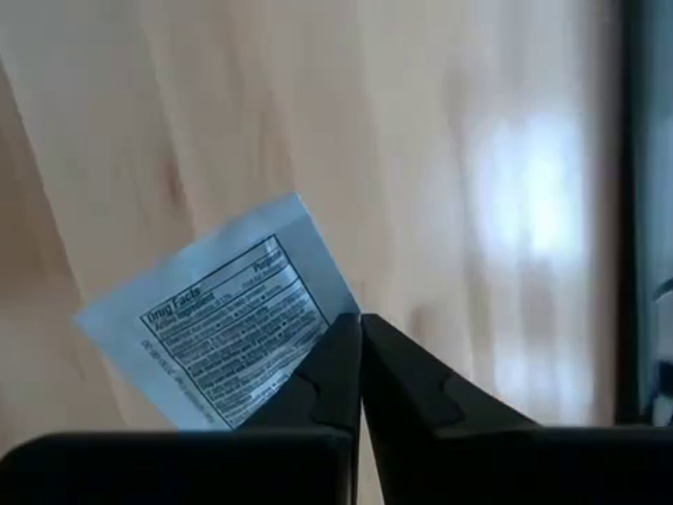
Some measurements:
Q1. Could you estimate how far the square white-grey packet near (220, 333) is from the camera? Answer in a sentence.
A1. The square white-grey packet near (220, 333) appears at a camera distance of 4.0 inches.

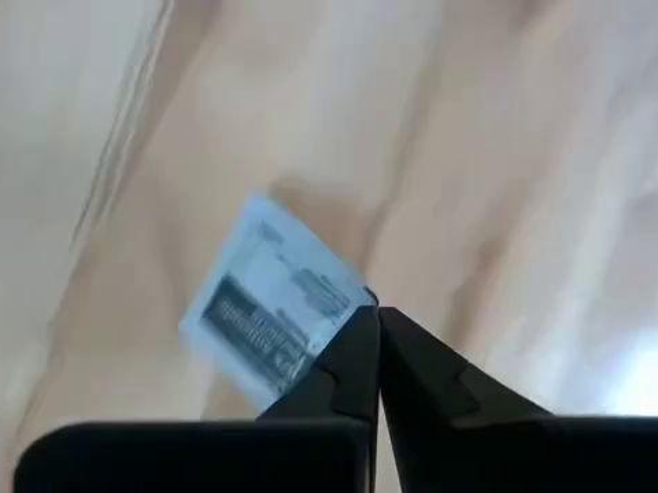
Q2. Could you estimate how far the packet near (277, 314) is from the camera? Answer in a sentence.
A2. The packet near (277, 314) appears at a camera distance of 5.7 inches.

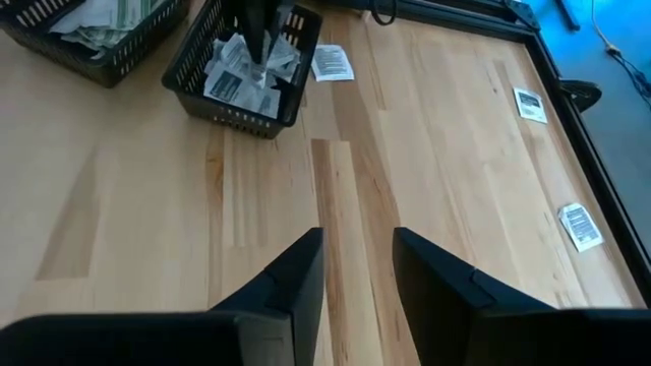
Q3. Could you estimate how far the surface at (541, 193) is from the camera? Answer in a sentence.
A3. The surface at (541, 193) appears at a camera distance of 16.9 inches.

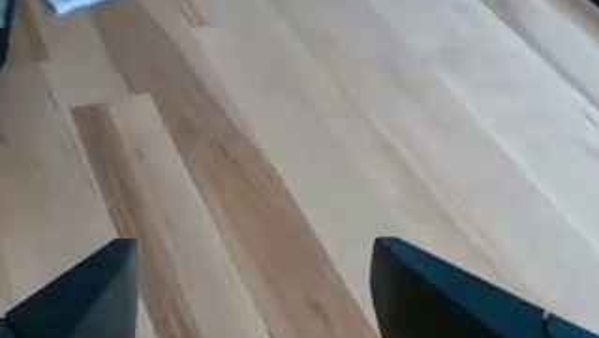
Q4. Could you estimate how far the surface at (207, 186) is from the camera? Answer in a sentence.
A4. The surface at (207, 186) appears at a camera distance of 11.7 inches.

